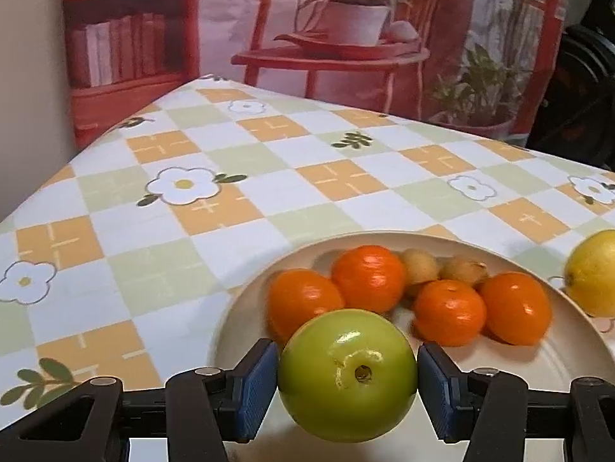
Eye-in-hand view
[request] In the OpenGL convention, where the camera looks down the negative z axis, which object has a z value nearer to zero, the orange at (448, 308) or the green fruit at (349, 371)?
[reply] the green fruit
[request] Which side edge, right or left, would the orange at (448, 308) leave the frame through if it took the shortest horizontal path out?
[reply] right
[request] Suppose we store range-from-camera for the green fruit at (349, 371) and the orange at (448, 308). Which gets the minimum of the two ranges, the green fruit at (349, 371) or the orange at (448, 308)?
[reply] the green fruit
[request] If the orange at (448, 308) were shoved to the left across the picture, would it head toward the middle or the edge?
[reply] the middle
